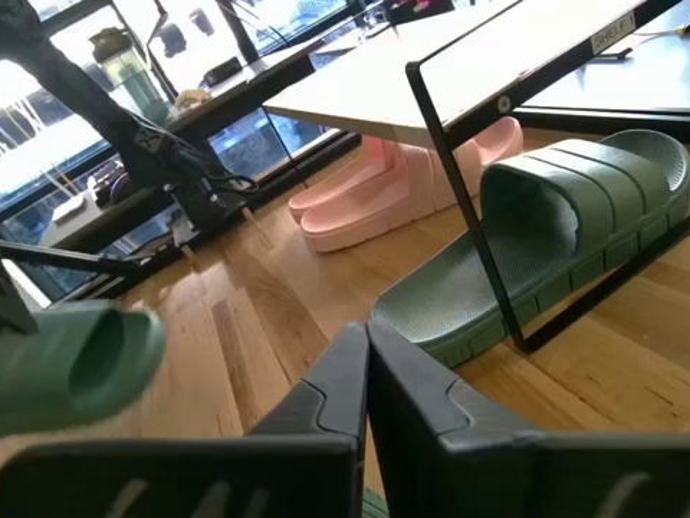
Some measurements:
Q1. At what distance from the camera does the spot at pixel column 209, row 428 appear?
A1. Roughly 34.5 cm from the viewpoint.

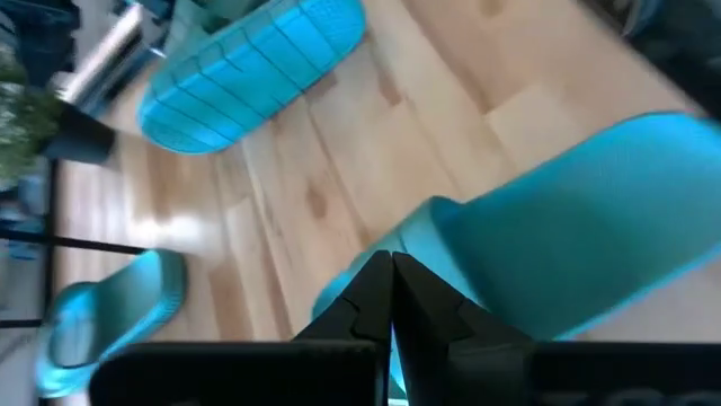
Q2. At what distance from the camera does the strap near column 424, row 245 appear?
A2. Roughly 19.7 cm from the viewpoint.

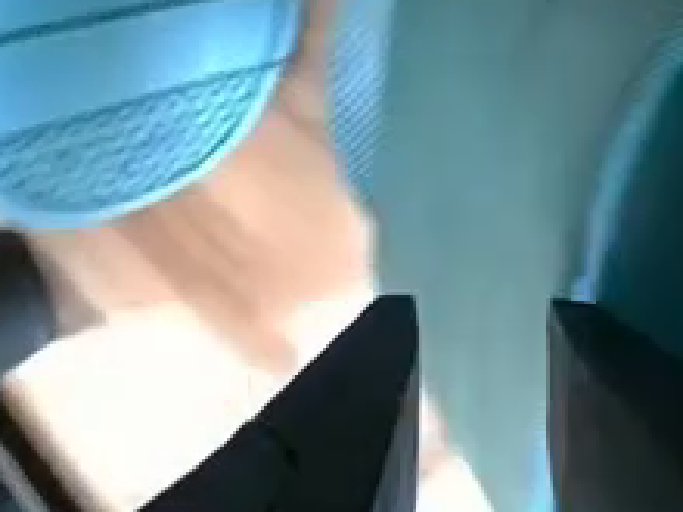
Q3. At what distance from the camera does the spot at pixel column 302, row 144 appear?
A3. Roughly 27.4 cm from the viewpoint.

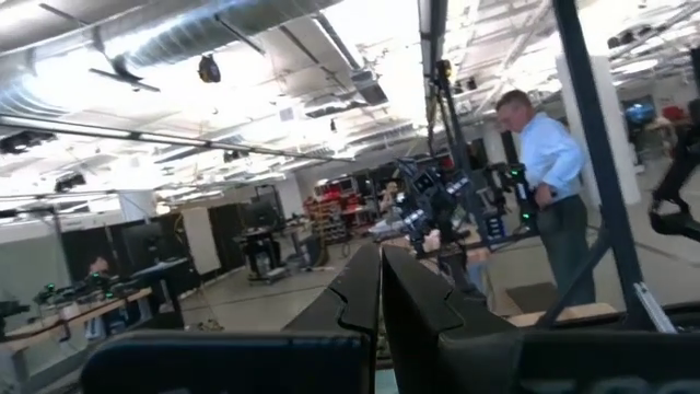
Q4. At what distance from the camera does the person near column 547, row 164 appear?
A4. Roughly 206.4 cm from the viewpoint.

